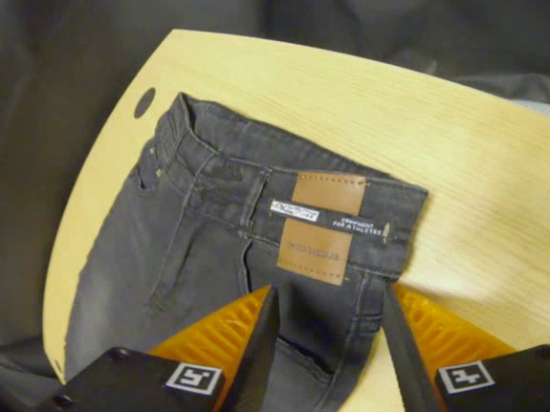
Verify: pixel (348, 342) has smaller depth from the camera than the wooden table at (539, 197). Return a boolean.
false
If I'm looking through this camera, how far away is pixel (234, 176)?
approx. 20.8 cm
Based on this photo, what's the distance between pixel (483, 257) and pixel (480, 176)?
approx. 4.6 cm
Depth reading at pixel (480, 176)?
approx. 12.5 cm
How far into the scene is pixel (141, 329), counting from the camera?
approx. 25.0 cm
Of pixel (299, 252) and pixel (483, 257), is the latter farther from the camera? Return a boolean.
false
